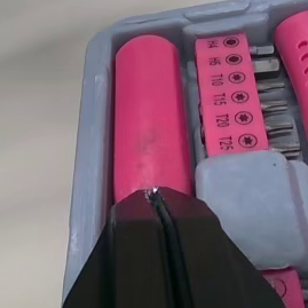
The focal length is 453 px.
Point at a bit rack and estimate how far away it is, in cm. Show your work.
Position in the image: (231, 96)
Edges: (200, 97), (257, 90)
Span in the image = √((257 − 200)² + (97 − 90)²) = 57 px
True span ≈ 1.6 cm
Distance = focal length × true span ÷ span in the image = 453 × 1.6 ÷ 57 = 12.7 cm
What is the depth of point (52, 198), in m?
0.142
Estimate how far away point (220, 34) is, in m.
0.145
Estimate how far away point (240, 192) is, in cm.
10.9
